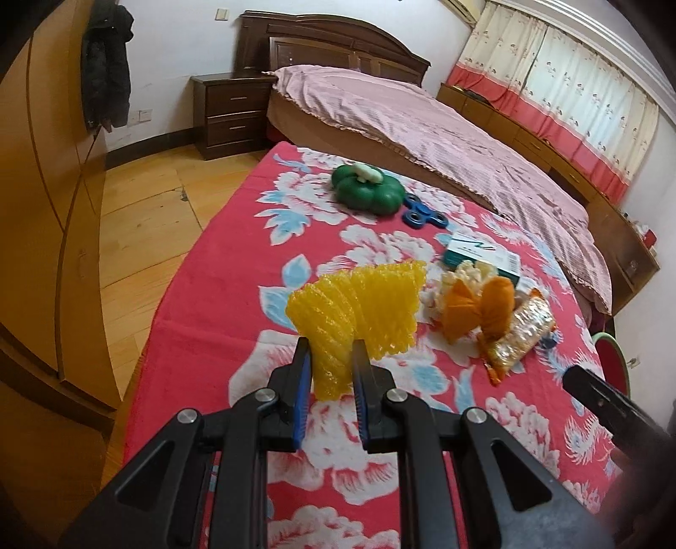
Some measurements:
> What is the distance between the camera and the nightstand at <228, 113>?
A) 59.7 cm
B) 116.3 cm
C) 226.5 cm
B) 116.3 cm
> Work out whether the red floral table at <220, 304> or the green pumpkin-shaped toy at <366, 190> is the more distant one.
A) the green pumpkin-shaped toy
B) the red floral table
A) the green pumpkin-shaped toy
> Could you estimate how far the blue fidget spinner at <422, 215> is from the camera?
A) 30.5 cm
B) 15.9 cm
A) 30.5 cm
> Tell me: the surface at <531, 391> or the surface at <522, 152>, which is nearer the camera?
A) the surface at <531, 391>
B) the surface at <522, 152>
A) the surface at <531, 391>
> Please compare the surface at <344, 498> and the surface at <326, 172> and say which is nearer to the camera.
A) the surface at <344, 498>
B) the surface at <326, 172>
A) the surface at <344, 498>
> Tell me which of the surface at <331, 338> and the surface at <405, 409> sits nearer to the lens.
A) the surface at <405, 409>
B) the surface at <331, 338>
A) the surface at <405, 409>
